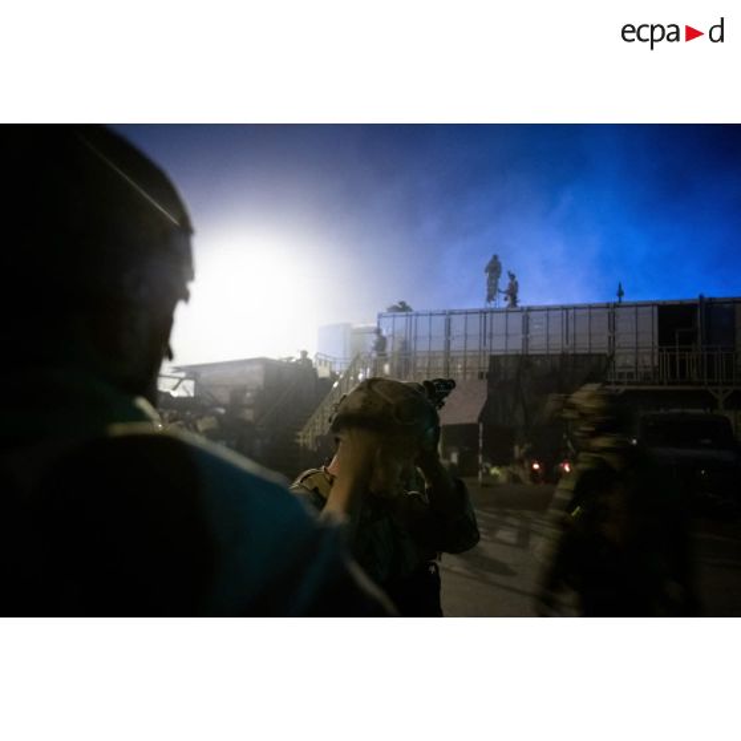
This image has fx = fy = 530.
Q: Please report the distance between the lens and the soldier's helmet at (388, 411). Give it in feet.
A: 4ft
